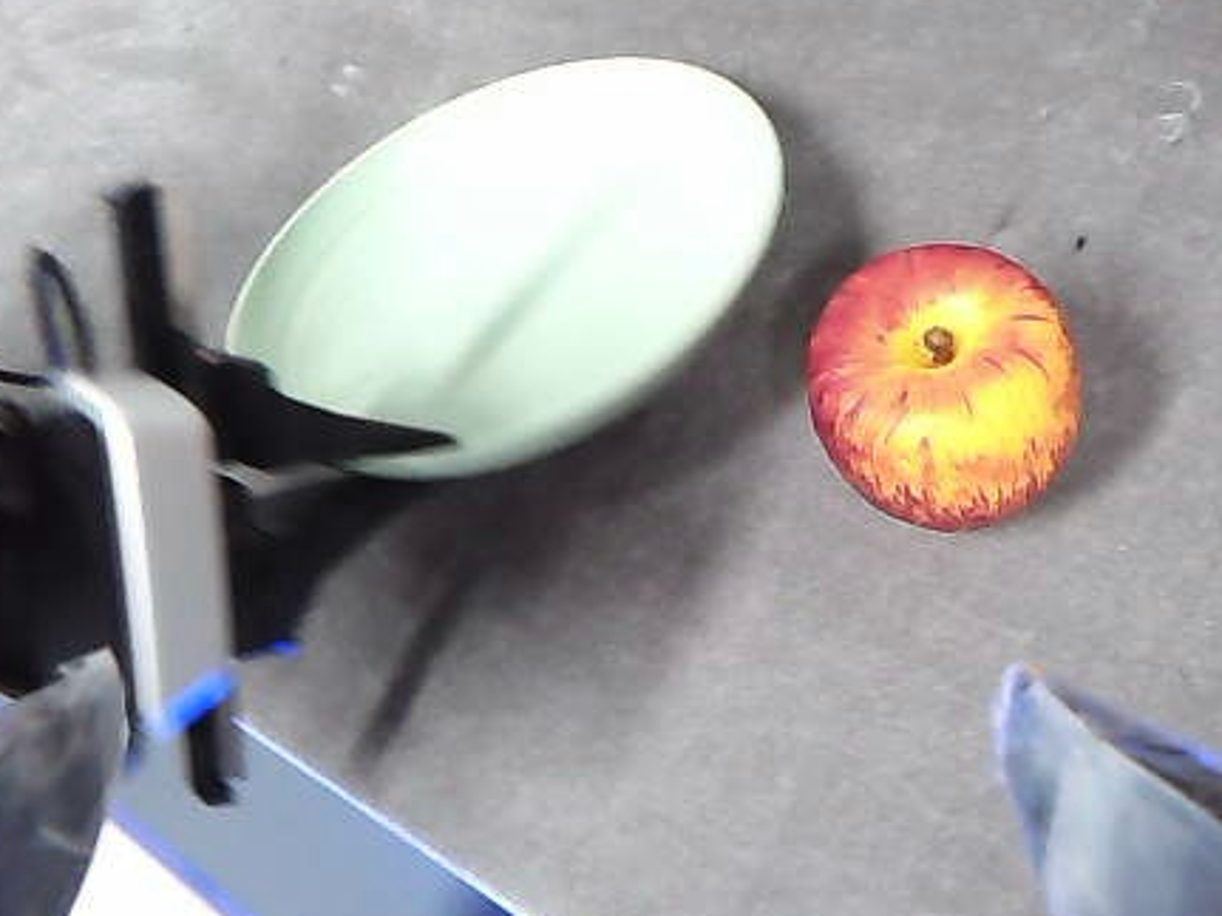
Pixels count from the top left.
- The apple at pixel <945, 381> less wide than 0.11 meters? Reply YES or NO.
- YES
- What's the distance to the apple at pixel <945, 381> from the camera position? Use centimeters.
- That's 31.9 centimeters.
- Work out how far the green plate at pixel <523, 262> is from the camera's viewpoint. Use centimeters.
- That's 45.0 centimeters.
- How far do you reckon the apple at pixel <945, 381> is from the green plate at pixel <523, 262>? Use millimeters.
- About 178 millimeters.
